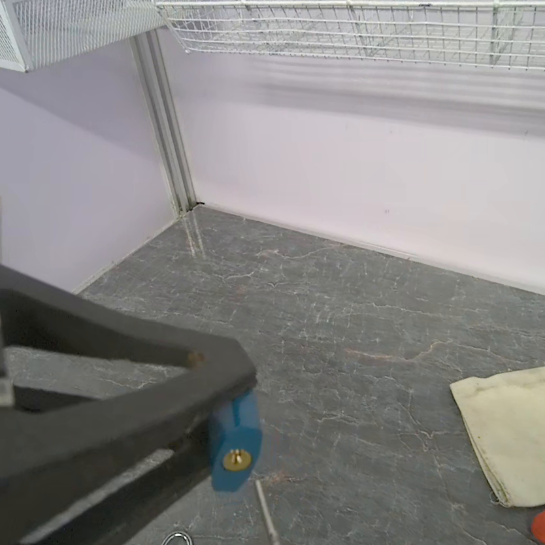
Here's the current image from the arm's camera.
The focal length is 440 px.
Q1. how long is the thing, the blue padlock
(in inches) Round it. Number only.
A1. 1

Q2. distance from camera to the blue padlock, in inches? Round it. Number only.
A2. 5

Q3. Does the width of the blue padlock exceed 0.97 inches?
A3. No.

